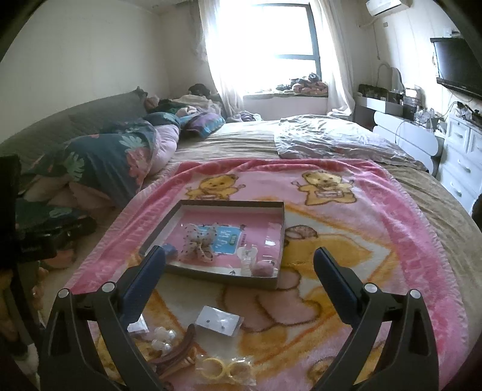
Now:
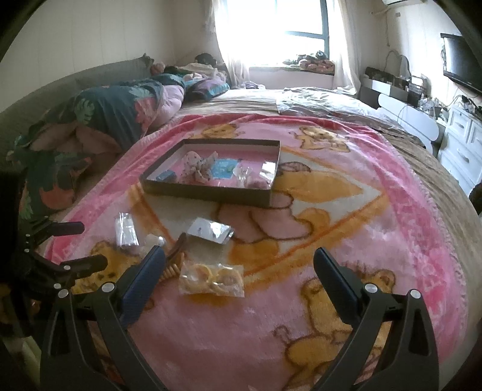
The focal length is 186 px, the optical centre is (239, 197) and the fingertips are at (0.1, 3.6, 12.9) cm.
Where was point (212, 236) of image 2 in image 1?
[221, 328]
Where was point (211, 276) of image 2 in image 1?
[224, 369]
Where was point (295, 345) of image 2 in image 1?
out of view
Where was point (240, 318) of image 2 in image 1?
out of view
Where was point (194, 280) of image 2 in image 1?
[209, 372]
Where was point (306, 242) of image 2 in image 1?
[313, 326]
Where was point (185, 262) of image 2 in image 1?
[198, 356]
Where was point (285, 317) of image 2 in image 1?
out of view
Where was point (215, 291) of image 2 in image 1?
[230, 381]
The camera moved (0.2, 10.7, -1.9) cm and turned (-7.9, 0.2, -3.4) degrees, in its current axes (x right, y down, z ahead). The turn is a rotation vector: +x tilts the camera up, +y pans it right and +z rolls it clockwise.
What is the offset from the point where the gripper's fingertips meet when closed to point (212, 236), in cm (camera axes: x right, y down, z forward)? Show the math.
Match in image 1: (221, 328)
Lens distortion: too large to triangulate
Depth by eye ≈ 27.6 cm
Right of the camera = (x − centre x) × depth ÷ focal length = (212 − 239) × 27.6 ÷ 186 = -4.0 cm
Down from the camera = (y − centre y) × depth ÷ focal length = (236 − 197) × 27.6 ÷ 186 = 5.8 cm
From the fingertips = (right, down, depth) − fingertips = (-4.0, 5.8, 27.6) − (0.1, 3.6, 12.9) = (-4.1, 2.2, 14.7) cm
Would closing now pinch that exact spot? no
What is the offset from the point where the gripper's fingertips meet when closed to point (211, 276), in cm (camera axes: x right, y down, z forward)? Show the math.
Match in image 1: (224, 369)
Lens distortion: too large to triangulate
Depth by eye ≈ 21.5 cm
Right of the camera ≈ -3.5 cm
Down from the camera ≈ 9.9 cm
From the fingertips = (right, down, depth) − fingertips = (-3.5, 9.9, 21.5) − (0.1, 3.6, 12.9) = (-3.6, 6.3, 8.6) cm
Would closing now pinch that exact spot? no
